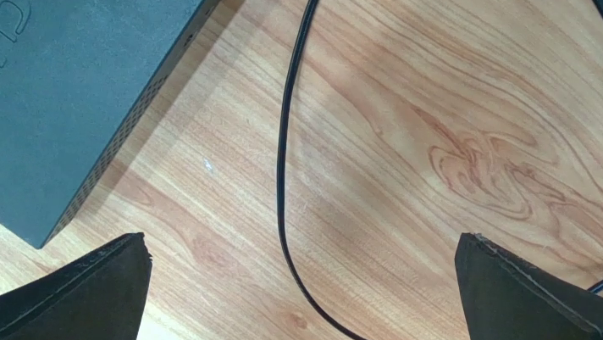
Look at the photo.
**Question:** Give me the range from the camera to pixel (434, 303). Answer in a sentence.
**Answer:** The depth of pixel (434, 303) is 22.8 cm.

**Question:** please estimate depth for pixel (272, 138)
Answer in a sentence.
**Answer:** Relative to the camera, pixel (272, 138) sits at a depth of 20.9 cm.

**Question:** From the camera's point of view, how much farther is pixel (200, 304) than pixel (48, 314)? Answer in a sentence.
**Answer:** The distance from the camera to pixel (200, 304) minus the distance to pixel (48, 314) comes out to 15.4 cm.

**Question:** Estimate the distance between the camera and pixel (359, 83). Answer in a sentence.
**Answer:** Measured from the camera, pixel (359, 83) is 19.5 cm away.

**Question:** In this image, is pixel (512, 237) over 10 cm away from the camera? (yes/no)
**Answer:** yes

